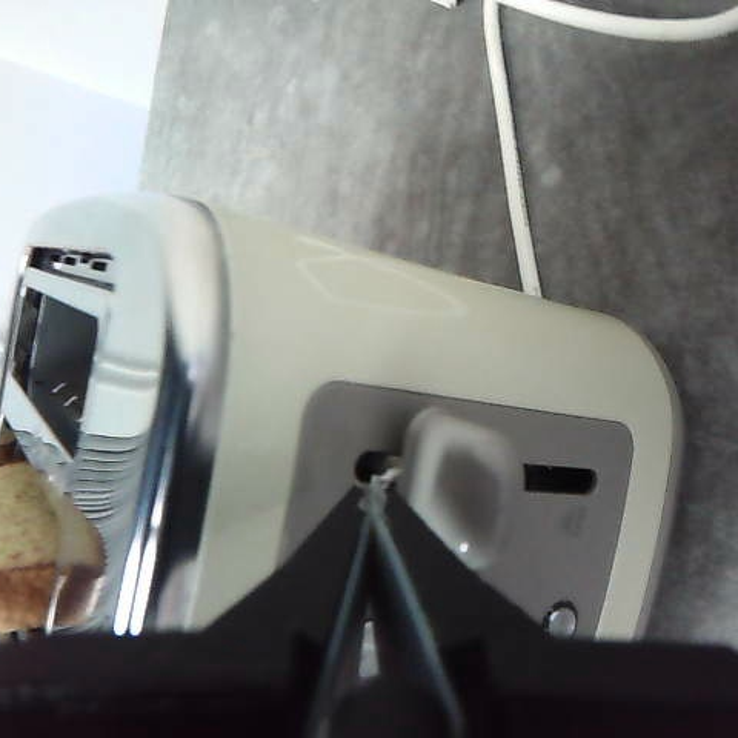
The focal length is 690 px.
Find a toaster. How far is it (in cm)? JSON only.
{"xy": [212, 368], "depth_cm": 13.3}
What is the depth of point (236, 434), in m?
0.135
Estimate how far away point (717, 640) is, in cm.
22.1
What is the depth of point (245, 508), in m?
0.138
